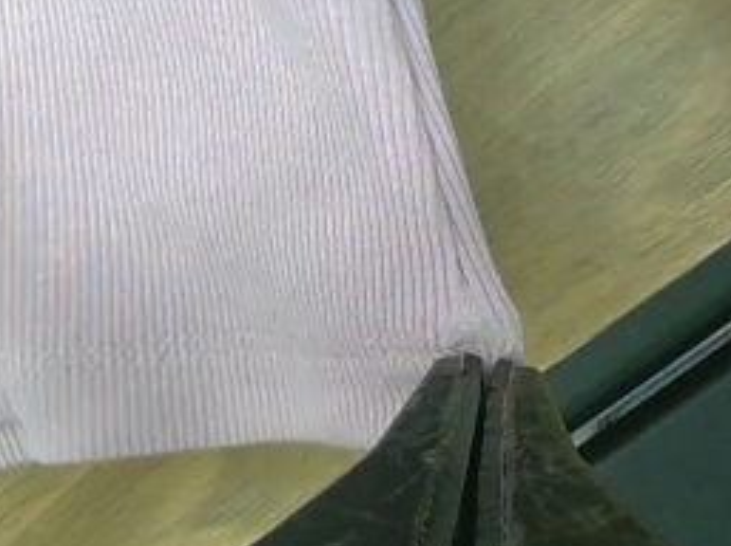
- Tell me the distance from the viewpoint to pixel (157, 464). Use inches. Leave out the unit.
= 8.6
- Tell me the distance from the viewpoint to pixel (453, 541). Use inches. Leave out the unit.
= 3.4
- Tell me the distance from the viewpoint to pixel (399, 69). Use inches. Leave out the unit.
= 7.3
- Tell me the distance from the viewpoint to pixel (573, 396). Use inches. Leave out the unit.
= 8.7
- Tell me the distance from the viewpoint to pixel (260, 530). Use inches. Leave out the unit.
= 8.8
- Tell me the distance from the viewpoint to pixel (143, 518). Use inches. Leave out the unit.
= 8.7
